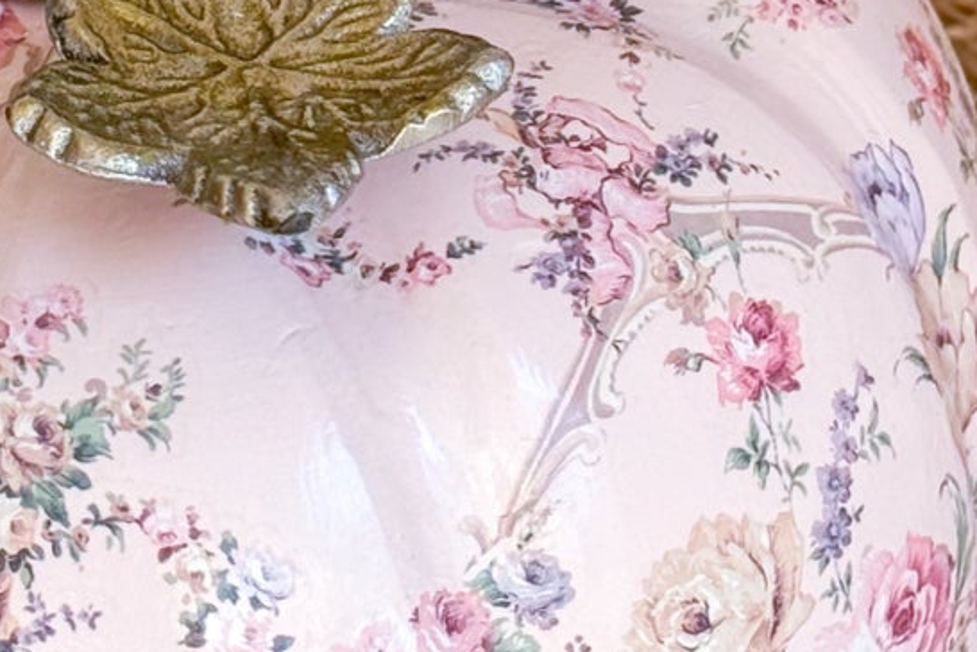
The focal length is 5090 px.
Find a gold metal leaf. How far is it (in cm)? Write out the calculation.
Pixel: (249, 77)
Endpoints: (18, 90), (512, 63)
Size in pixels = √((512 - 18)² + (90 - 63)²) = 495 px
True size ≈ 5.5 cm
Distance = focal length · true size / size in pixels = 5090 · 5.5 / 495 = 56.6 cm
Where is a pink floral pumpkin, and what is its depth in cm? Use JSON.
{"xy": [77, 595], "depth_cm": 56.9}
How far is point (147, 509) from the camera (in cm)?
56.9
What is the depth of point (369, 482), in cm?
57.4
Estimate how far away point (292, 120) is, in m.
0.566
